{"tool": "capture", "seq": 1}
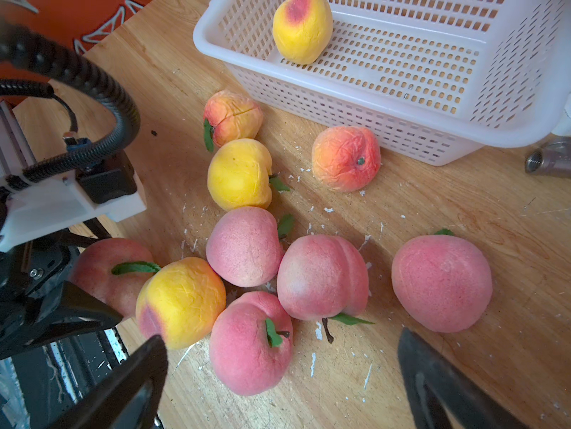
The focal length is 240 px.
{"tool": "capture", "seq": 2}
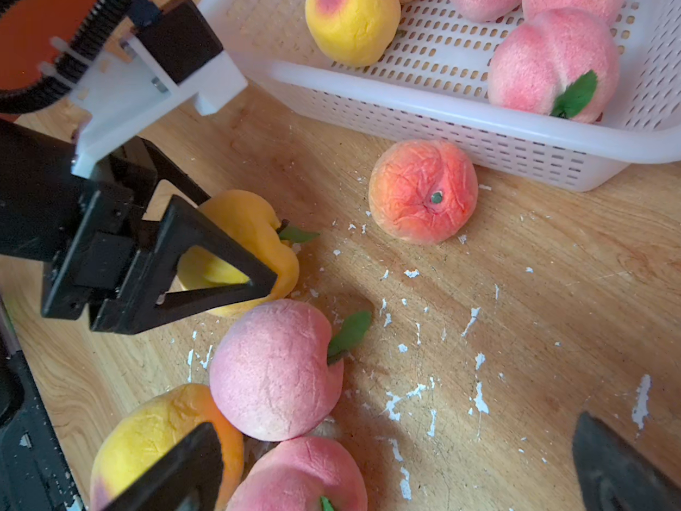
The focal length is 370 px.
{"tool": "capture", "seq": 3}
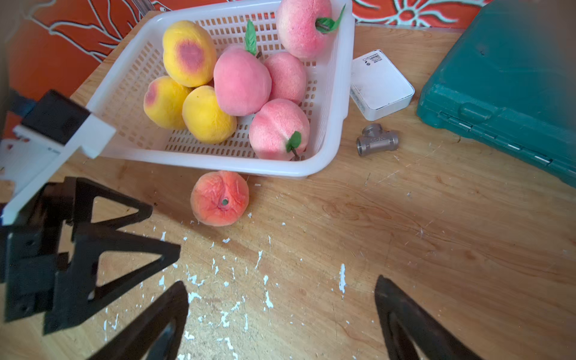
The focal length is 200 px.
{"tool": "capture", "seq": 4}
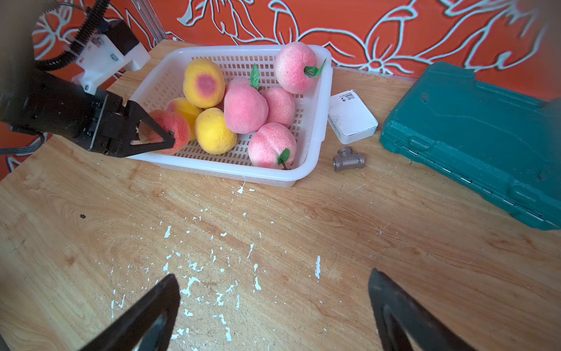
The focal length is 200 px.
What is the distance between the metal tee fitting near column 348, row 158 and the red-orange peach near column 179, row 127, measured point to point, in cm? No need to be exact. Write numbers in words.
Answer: twenty-eight centimetres
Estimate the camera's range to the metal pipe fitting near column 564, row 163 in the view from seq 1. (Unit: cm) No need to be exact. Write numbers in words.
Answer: twenty-four centimetres
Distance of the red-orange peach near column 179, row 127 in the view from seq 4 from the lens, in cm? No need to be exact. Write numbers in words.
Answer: thirty-one centimetres
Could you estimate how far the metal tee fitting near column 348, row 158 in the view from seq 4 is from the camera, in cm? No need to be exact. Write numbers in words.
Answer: thirty-three centimetres
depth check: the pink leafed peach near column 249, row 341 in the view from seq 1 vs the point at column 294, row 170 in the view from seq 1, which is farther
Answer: the point at column 294, row 170 in the view from seq 1
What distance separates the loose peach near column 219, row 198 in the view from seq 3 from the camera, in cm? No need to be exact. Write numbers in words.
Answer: twenty-four centimetres
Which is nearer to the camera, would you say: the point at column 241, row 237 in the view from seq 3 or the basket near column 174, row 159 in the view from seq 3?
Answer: the basket near column 174, row 159 in the view from seq 3
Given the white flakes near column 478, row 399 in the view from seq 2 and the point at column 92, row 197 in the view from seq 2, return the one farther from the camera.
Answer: the white flakes near column 478, row 399 in the view from seq 2
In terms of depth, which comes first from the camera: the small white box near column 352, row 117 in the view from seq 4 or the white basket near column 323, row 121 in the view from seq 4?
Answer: the white basket
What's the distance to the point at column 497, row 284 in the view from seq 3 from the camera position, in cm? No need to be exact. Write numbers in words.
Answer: twenty centimetres
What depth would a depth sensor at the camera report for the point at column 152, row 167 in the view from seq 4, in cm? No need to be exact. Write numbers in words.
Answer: forty-two centimetres
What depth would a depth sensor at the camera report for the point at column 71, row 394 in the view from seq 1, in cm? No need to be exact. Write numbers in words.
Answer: twenty-six centimetres
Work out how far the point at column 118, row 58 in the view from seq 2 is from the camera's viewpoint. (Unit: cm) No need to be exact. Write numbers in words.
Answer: eighteen centimetres
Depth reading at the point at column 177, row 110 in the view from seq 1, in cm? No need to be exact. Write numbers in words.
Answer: thirty-eight centimetres
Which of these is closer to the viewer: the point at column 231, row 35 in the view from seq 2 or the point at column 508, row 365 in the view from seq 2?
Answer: the point at column 508, row 365 in the view from seq 2
